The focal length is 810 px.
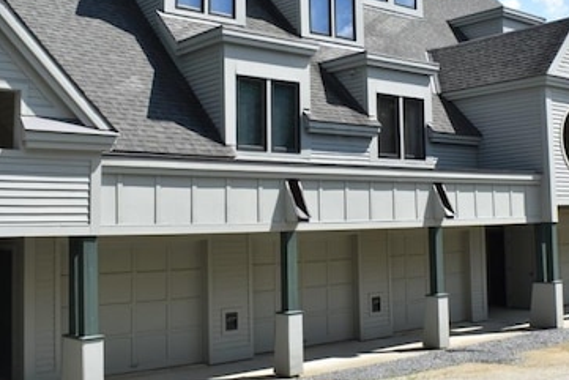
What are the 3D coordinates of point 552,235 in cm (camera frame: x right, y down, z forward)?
(770, 132, 2298)

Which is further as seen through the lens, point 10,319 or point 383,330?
point 383,330

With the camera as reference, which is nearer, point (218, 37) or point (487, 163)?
point (218, 37)

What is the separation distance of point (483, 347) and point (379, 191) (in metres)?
4.80

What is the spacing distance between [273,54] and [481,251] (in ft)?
33.1

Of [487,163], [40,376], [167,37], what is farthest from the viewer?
[487,163]

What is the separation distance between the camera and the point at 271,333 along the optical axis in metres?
19.8

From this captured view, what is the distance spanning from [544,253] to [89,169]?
554 inches

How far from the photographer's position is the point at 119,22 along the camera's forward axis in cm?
1960

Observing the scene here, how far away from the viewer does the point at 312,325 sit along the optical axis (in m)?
20.9

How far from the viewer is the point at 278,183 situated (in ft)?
56.2

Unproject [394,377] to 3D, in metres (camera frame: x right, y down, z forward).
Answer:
(2.27, 3.84, 16.80)

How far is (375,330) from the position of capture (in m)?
22.1

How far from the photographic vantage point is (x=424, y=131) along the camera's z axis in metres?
23.1

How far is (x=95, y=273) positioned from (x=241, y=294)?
5.33m

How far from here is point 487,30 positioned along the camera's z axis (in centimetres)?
2907

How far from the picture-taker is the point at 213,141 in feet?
59.9

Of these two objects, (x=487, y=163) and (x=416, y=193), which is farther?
(x=487, y=163)

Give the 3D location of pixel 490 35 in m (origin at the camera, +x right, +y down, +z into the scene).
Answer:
(7.33, -5.48, 28.10)

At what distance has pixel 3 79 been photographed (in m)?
13.7

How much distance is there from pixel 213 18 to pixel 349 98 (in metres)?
4.29

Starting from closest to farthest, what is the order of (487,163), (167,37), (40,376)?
(40,376) < (167,37) < (487,163)

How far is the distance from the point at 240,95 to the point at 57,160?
594 cm
